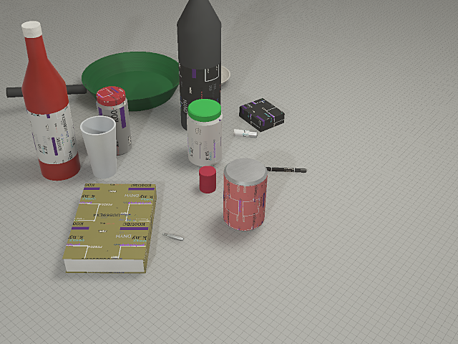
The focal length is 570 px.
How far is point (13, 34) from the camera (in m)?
1.61
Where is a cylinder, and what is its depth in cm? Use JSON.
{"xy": [207, 179], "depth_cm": 105.2}
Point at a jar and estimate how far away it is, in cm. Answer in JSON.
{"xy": [205, 132], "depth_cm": 108.0}
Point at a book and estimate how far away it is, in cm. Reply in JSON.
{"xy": [111, 229], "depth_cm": 94.5}
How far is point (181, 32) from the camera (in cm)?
110.5
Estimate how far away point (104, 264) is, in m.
0.90
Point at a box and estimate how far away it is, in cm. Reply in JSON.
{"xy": [261, 115], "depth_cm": 124.4}
